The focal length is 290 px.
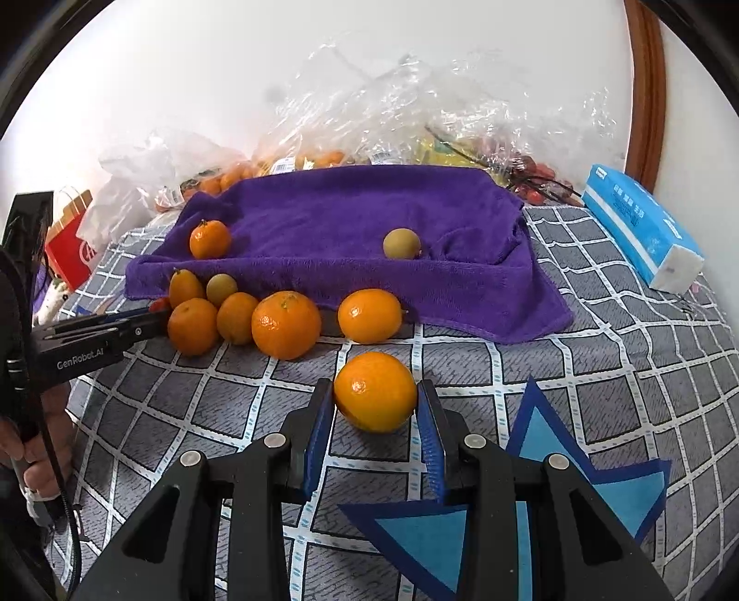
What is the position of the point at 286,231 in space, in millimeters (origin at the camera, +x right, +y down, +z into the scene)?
(-90, -85, 272)

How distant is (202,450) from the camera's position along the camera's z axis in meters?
0.117

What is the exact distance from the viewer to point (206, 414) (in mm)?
135

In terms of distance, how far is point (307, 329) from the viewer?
0.505ft

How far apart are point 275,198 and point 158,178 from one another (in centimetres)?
21.8

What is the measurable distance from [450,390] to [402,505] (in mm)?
62

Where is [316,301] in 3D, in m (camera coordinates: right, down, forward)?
(-0.038, -0.009, 0.184)

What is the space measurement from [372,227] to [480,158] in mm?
190

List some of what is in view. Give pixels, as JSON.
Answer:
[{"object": "red paper bag", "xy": [69, 250]}, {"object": "blue tissue pack", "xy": [642, 231]}]

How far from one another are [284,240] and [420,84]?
0.294 meters

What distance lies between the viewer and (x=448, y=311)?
0.533 feet

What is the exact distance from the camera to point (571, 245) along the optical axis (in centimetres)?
22.2

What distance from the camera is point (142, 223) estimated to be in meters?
0.468

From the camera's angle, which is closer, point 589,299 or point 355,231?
point 589,299

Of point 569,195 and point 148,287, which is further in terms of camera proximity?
point 569,195

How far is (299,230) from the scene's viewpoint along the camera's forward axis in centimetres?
27.0

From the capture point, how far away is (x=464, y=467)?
6.8cm

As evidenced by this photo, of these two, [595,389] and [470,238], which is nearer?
[595,389]
